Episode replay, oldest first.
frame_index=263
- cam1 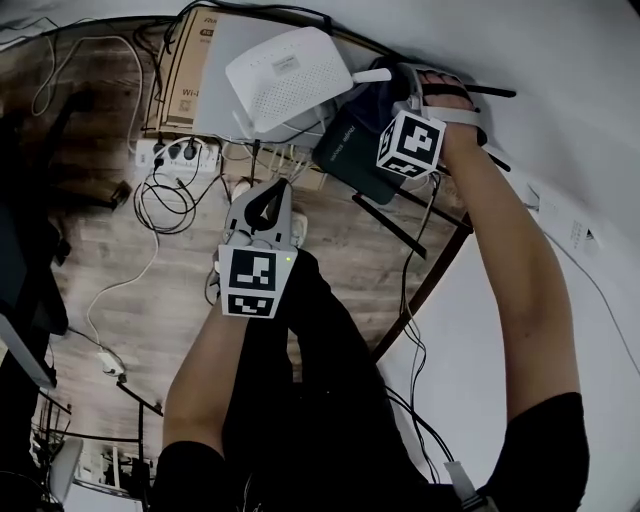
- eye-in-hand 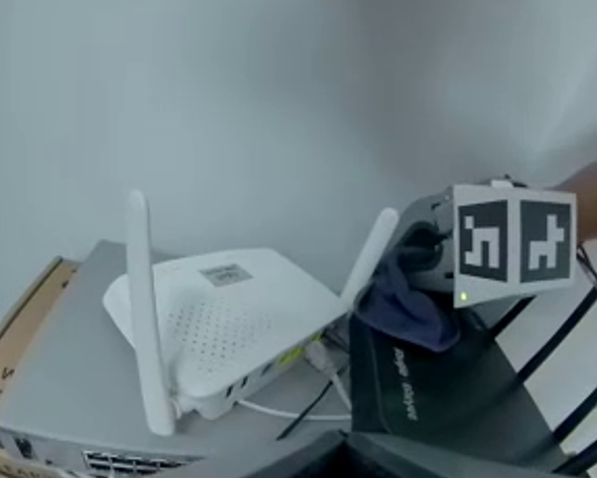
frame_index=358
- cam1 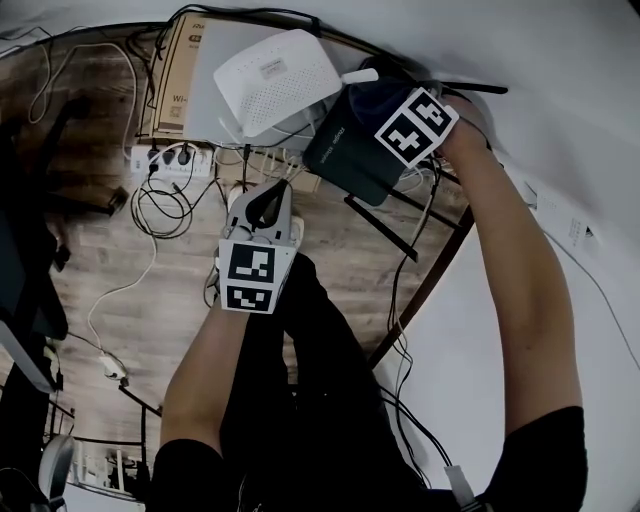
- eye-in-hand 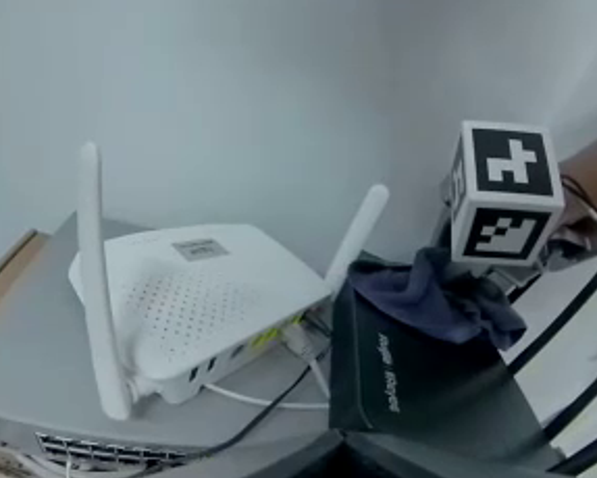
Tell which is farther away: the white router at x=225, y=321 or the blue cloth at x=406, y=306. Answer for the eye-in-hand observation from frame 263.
the blue cloth
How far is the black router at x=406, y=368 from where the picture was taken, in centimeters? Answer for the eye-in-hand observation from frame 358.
19.5 cm
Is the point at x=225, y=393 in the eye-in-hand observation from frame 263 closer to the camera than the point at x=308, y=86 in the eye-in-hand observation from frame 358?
yes
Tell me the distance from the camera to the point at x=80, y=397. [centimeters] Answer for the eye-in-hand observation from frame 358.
14.2 cm
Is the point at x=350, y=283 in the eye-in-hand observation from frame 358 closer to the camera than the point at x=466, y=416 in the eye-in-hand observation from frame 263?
no
